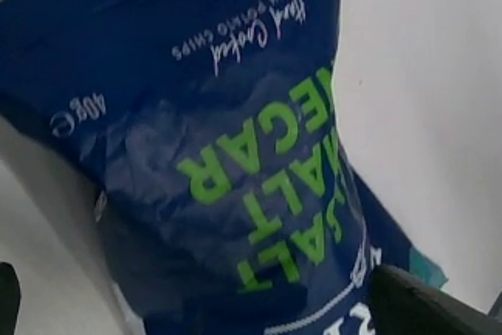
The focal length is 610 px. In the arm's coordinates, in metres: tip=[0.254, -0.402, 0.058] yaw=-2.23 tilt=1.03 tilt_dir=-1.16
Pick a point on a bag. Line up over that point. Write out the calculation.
Bag: pixel (168, 62)
Where the gripper would land: (155, 274)
Error right in the image ≈ -0.005 m (measured parallel to the ground, though from here the point appears right of the landing spot)
Error up in the image ≈ 0.054 m
Image right, in the arm's axes = (cos(yaw), sin(yaw)) = (cos(-2.23), sin(-2.23)) = (-0.612, -0.790)
Image up, in the arm's axes = (-sin(yaw), cos(yaw)) = (0.790, -0.612)
Move = error right × image right + error up × image up = -0.005 × (-0.612, -0.790) + 0.054 × (0.790, -0.612) = (0.046, -0.029) m
Target = tip + move = (0.254, -0.402) + (0.046, -0.029) = (0.300, -0.431) m
Distance to move = √(0.046² + (-0.029)²) = 0.054 m
Lined up to begin with (within 0.02 m)? 0.054 ≥ 0.02, so no
